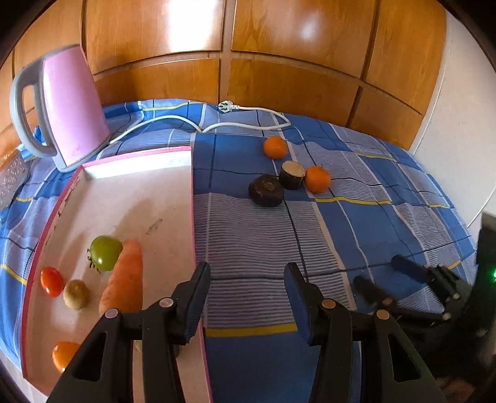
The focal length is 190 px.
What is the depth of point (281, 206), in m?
0.225
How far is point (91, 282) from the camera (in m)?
0.127
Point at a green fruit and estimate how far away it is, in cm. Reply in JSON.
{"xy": [105, 248], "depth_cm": 12.7}
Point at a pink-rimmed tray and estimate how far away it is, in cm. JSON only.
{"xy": [138, 195], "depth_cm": 20.5}
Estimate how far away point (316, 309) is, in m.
0.071
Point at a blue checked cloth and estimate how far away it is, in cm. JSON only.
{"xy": [383, 207], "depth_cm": 24.8}
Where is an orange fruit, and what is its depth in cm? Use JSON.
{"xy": [274, 146], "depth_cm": 27.7}
